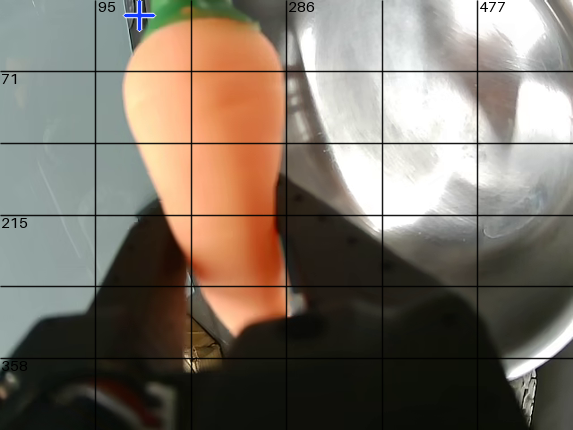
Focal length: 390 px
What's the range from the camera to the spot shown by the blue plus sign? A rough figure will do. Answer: 13 in
